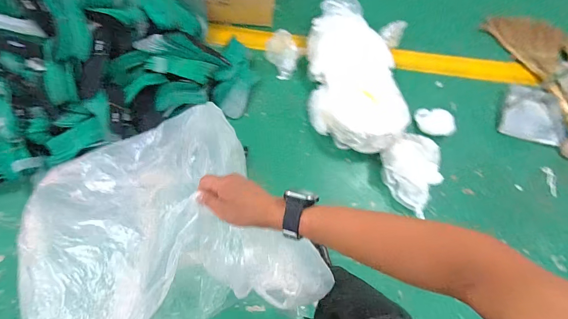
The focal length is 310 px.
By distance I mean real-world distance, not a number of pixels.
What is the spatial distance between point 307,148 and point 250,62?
0.527 m

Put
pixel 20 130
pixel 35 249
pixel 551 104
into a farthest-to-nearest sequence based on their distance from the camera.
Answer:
pixel 551 104
pixel 20 130
pixel 35 249

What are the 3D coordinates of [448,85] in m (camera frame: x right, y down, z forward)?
(0.864, -0.392, 1.676)

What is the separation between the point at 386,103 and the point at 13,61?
1.644 meters

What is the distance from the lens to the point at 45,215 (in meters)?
0.660

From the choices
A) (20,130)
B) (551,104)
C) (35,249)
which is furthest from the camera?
(551,104)

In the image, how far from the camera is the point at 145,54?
130.5 centimetres

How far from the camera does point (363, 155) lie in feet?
4.660

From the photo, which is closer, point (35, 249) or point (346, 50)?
point (35, 249)

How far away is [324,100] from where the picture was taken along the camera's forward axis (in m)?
1.538

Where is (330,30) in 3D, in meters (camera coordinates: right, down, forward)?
(0.230, -0.649, 1.572)

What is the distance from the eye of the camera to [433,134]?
64.67 inches

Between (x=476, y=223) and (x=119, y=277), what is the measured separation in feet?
5.008

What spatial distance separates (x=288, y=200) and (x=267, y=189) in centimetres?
107.2

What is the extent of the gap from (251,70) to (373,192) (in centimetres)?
84.0

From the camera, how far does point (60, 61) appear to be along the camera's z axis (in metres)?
1.207

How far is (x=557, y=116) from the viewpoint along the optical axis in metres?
1.652

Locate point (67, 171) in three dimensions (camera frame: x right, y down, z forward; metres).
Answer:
(-0.548, 0.030, 0.755)

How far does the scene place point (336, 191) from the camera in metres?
1.459

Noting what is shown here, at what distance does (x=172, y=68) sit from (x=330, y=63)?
77.3cm

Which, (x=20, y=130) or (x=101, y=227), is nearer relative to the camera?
(x=101, y=227)

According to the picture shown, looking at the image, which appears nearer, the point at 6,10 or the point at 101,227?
the point at 101,227

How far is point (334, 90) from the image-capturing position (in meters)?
1.564
